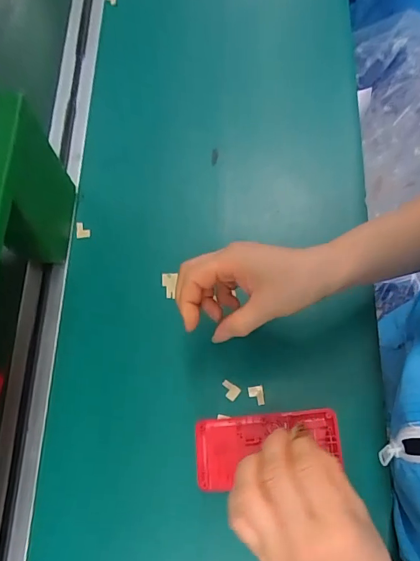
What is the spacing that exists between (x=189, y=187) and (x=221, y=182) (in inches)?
2.46

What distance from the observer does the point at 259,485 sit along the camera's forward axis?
0.215 meters

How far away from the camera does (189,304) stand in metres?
0.332

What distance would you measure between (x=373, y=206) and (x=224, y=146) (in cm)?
29.6

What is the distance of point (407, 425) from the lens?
0.223m

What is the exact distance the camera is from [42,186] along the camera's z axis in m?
0.446

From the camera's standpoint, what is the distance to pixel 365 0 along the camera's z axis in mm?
879

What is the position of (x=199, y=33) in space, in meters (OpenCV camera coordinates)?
(-0.004, -0.322, 0.729)

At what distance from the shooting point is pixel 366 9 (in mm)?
895

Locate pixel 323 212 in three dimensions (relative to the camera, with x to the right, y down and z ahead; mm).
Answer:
(268, -128, 1017)

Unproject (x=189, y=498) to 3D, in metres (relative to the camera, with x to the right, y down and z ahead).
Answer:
(-0.022, 0.242, 0.421)

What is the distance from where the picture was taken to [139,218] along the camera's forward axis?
92.5 cm

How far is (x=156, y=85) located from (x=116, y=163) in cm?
14.8

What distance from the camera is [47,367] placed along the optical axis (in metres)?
0.411

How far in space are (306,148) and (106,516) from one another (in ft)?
2.484

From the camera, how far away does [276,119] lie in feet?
2.737
